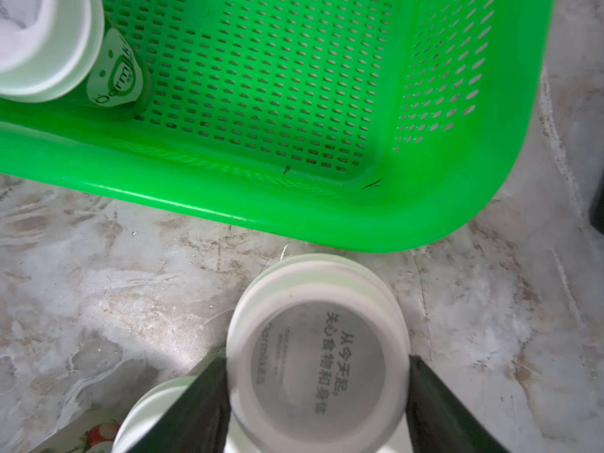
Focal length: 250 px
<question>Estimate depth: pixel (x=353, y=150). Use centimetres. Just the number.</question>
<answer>19.4</answer>
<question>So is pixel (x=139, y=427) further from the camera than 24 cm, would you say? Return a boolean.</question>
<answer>false</answer>
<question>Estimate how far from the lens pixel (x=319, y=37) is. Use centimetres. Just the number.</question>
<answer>19.2</answer>
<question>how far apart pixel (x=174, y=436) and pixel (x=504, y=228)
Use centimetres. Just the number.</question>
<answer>24.2</answer>
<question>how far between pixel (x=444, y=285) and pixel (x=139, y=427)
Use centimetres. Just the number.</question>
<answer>20.7</answer>
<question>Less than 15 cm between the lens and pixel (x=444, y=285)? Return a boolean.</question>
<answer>false</answer>
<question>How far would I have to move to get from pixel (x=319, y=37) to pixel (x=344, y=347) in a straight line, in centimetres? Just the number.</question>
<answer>20.2</answer>
